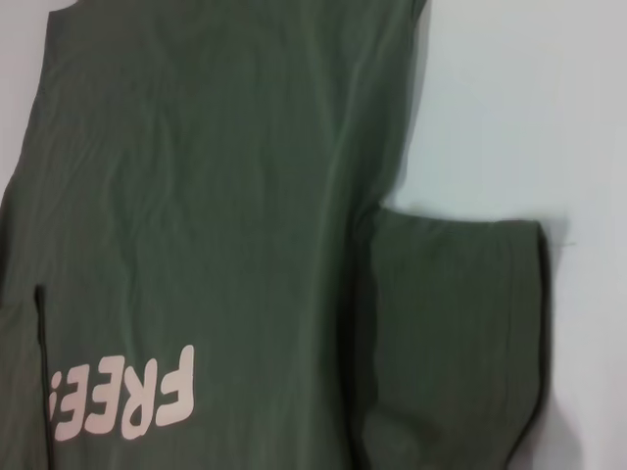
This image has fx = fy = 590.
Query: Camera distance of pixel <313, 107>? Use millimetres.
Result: about 387 mm
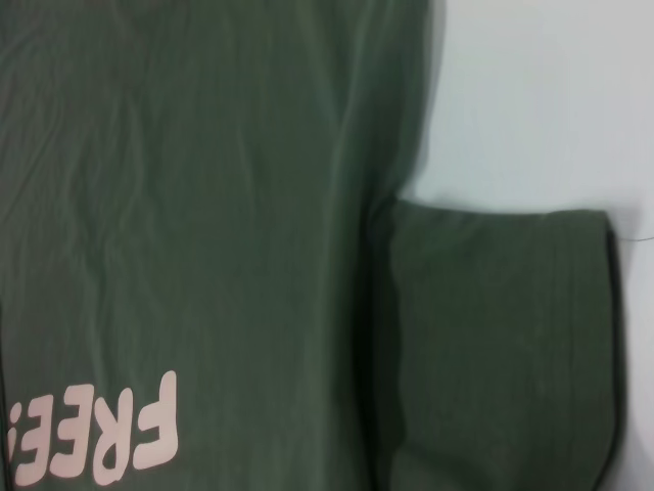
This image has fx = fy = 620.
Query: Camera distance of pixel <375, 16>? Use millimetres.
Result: about 323 mm
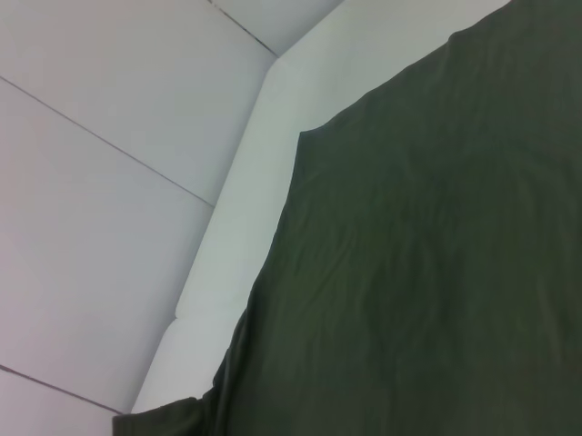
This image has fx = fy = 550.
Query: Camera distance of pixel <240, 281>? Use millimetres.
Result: about 747 mm
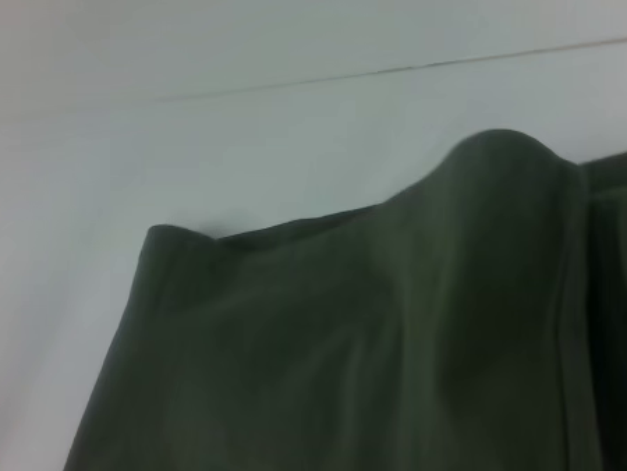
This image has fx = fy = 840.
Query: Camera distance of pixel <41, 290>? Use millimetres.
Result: about 484 mm
